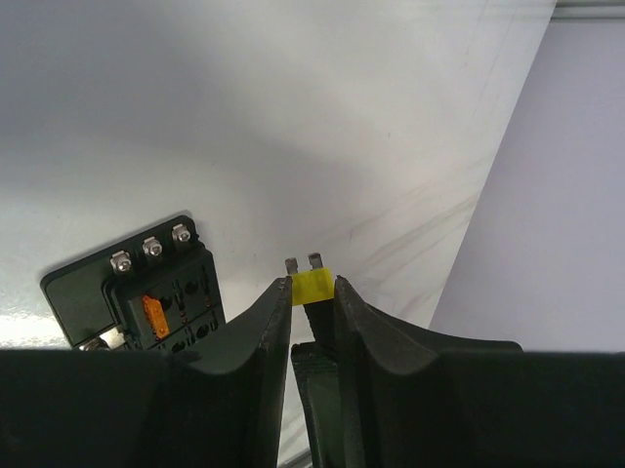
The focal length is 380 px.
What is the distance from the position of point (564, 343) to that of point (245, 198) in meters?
0.559

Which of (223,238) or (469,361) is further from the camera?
(223,238)

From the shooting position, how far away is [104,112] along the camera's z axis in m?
0.149

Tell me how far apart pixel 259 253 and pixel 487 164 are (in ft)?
1.529

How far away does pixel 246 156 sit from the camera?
0.212 meters

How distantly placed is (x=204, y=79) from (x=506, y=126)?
54.7cm

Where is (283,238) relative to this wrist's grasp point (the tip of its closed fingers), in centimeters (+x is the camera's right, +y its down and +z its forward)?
(-1.4, -1.6, 11.2)

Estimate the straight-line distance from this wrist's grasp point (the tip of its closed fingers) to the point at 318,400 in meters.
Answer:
0.048

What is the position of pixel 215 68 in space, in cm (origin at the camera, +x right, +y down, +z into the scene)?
(-4.6, -7.9, 17.9)

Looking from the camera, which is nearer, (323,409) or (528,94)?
(323,409)

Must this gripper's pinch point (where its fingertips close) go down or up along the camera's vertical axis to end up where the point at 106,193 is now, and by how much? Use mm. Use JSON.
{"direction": "up", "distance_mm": 36}

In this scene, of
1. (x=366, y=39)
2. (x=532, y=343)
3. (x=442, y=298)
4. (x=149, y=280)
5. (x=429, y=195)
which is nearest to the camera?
(x=149, y=280)

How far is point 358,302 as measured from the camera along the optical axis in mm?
116

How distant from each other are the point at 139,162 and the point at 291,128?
0.317 ft

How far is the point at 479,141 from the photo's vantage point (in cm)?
51.8

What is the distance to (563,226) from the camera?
1.875 feet

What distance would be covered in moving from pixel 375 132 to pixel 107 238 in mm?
214

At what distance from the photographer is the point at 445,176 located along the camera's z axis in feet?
1.513

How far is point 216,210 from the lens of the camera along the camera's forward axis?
208mm

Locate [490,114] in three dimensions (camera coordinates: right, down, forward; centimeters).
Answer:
(24.0, -16.3, 51.1)

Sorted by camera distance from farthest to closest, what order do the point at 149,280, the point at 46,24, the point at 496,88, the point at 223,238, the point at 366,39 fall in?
the point at 496,88
the point at 366,39
the point at 223,238
the point at 149,280
the point at 46,24

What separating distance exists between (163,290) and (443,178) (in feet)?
1.225

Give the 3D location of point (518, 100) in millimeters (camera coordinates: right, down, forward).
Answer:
(336, -221, 620)

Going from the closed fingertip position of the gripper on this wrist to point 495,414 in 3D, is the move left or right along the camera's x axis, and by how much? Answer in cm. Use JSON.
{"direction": "right", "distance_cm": 2.2}

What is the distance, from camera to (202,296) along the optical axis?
0.644 feet

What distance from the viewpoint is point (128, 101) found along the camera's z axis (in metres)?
0.155

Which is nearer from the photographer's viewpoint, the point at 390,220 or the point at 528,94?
the point at 390,220
